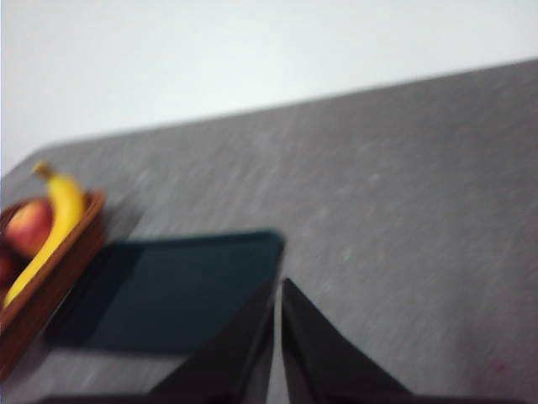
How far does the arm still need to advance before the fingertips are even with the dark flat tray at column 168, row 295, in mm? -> 260mm
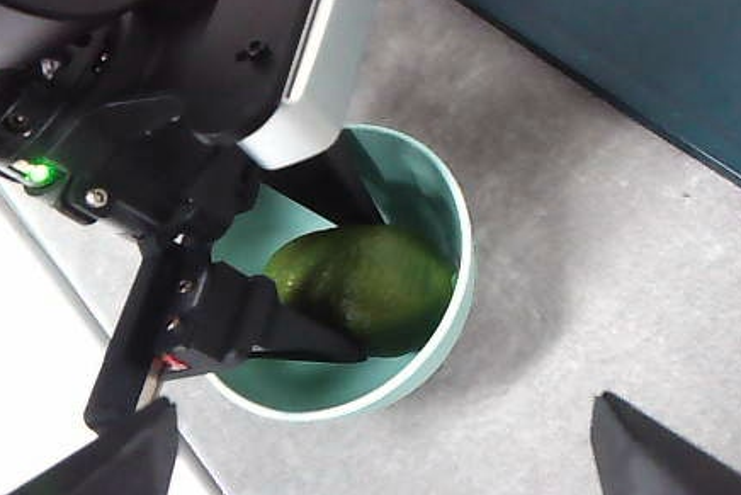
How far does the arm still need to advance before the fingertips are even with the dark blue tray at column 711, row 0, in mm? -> 245mm
